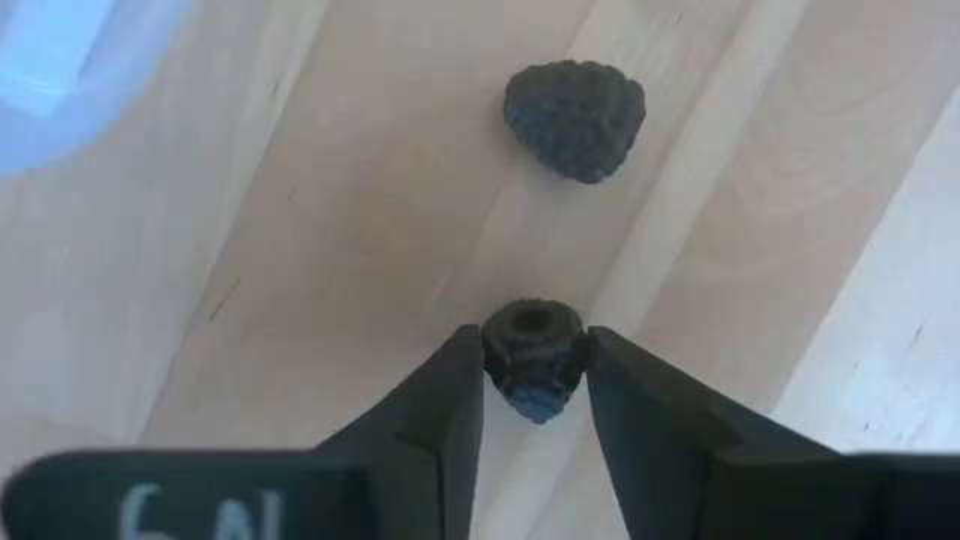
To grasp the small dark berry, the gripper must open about 2.3 cm.
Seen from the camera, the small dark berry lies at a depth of 9.7 cm.
